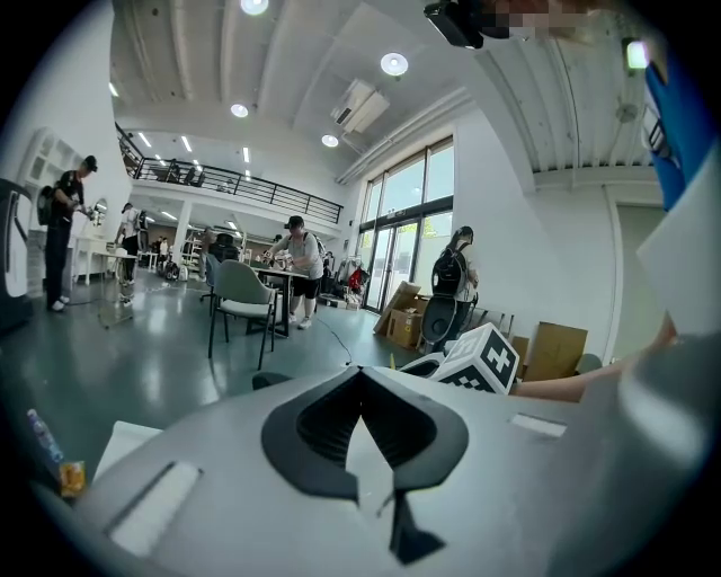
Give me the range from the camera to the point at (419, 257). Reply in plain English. The camera is 3.54 m from the point at (419, 257).
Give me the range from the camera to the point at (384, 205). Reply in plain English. The camera is 4.77 m from the point at (384, 205).
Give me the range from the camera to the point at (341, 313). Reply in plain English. The camera is 3.78 m from the point at (341, 313).
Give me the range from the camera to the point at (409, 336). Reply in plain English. The camera is 2.22 m from the point at (409, 336).
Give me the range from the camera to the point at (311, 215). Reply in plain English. The camera is 5.65 m from the point at (311, 215).
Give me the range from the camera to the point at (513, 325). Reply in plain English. The camera is 1.65 m from the point at (513, 325).
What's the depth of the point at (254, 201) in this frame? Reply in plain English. It's 4.54 m away.
